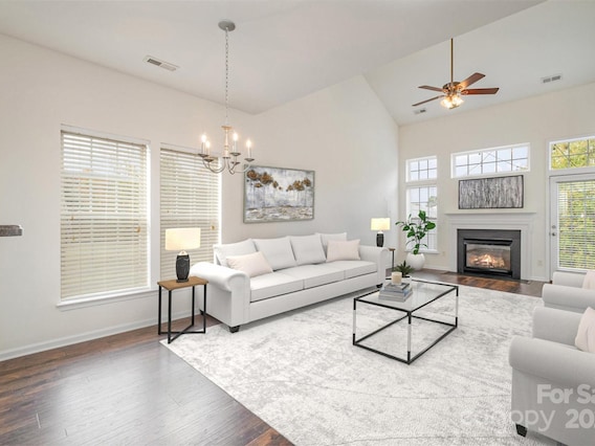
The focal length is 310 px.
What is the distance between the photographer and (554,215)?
18.7 feet

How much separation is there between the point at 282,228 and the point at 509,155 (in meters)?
4.98

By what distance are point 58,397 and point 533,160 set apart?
7693 millimetres

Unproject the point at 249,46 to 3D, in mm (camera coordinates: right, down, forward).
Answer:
(-445, -1671, 2965)

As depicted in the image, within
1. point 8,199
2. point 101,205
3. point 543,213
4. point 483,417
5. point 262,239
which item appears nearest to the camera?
point 483,417

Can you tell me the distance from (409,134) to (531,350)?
22.8 ft

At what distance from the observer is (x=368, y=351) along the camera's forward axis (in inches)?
114

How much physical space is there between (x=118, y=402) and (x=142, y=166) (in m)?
2.55

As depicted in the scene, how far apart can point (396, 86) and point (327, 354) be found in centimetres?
601

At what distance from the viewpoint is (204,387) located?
2381 mm

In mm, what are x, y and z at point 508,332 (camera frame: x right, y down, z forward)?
(2297, 1189, 3281)

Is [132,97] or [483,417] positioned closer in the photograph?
[483,417]

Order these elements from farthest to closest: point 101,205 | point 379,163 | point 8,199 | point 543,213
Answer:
point 379,163, point 543,213, point 101,205, point 8,199

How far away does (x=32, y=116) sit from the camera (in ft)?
10.1

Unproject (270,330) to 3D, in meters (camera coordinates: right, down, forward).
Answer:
(-0.29, 1.20, 3.48)

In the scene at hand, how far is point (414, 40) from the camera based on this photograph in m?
2.83

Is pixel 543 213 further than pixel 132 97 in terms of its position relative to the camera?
Yes

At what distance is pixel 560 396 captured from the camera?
154cm

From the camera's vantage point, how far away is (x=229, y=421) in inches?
78.5

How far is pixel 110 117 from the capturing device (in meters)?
3.50

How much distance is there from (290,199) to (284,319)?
2.22 m

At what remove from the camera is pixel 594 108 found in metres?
5.26

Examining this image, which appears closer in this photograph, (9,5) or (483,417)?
(483,417)
